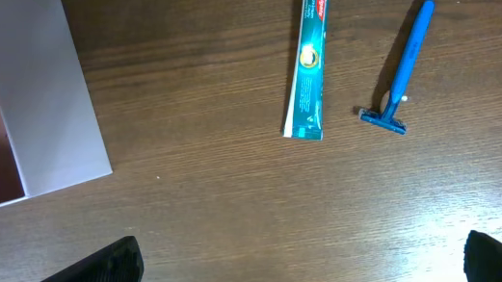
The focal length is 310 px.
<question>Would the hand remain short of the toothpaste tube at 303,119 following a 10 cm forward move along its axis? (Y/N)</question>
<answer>Y</answer>
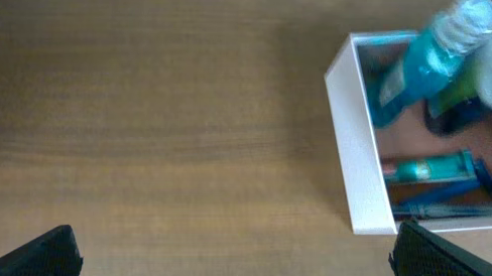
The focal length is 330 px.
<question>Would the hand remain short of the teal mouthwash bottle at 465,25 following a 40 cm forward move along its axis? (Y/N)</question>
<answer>N</answer>
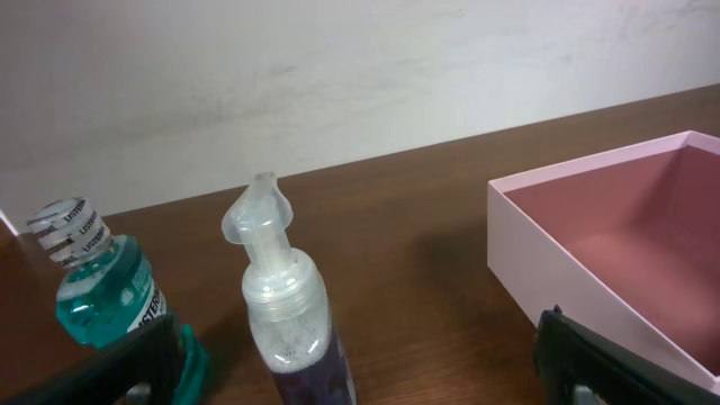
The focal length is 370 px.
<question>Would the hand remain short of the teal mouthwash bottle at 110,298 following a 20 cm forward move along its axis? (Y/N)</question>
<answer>N</answer>
